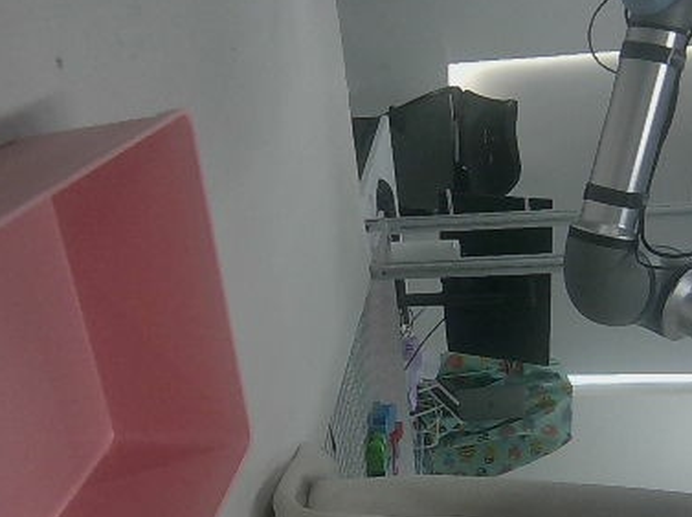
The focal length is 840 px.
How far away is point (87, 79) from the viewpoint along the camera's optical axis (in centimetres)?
60.9

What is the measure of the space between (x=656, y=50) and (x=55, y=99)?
78.0 centimetres

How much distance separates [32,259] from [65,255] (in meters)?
0.04

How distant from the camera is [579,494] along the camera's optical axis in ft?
3.09

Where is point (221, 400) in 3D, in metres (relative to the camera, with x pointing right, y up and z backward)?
(-0.086, -0.098, -0.580)

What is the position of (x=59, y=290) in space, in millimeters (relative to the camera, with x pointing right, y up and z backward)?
(-183, -21, -550)

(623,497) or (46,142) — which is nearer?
(46,142)

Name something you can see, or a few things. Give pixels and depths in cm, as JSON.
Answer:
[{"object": "basket", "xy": [184, 255], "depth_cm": 54.4}]

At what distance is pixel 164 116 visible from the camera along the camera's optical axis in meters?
0.49

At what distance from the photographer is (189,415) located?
1.933 feet

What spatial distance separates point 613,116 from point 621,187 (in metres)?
0.09

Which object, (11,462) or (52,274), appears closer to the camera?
(11,462)

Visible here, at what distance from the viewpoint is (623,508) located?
0.92 meters

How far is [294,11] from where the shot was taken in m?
1.20

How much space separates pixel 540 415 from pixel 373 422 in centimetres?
144.5

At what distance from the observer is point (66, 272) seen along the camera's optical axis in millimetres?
559

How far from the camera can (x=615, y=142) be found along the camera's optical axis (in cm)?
110.0

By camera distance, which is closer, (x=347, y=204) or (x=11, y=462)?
(x=11, y=462)
